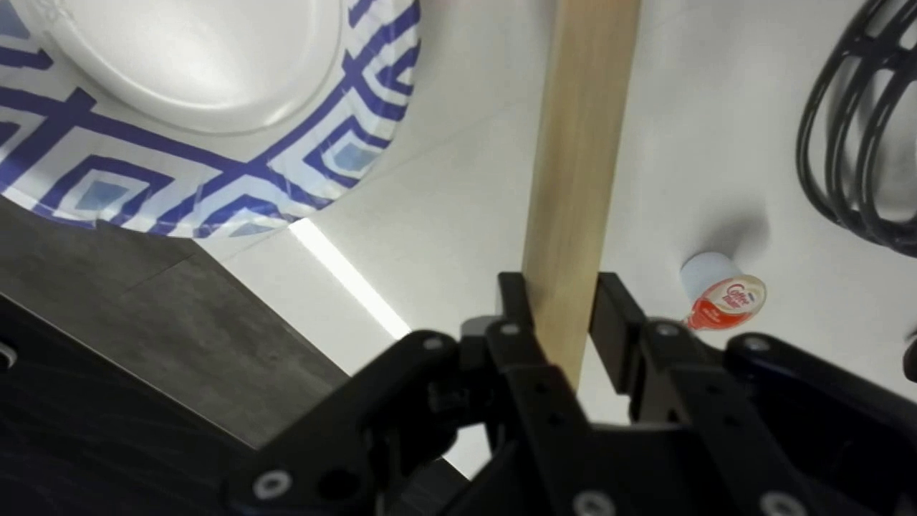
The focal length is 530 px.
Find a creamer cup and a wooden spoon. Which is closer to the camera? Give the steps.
Creamer cup: at (723, 300), depth ≈ 25.0 cm
Wooden spoon: at (582, 142), depth ≈ 14.3 cm
Comparison: 14.3 < 25.0
Closer: wooden spoon
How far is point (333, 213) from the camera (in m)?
0.231
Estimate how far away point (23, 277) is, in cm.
122.9
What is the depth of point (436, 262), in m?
0.256
